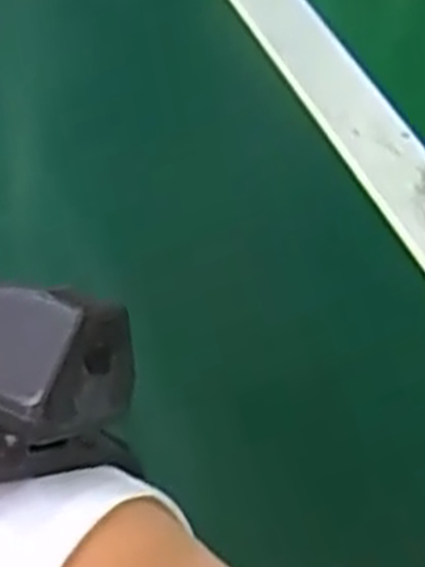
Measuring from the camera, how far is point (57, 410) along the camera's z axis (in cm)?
20.3

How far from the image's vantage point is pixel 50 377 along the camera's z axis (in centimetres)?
20.2

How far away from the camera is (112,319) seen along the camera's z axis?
20.9cm

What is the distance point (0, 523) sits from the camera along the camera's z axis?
21.9cm

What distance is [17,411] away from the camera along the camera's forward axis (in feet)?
0.66

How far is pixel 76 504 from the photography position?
22.0 cm

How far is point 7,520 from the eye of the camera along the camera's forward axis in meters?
0.22
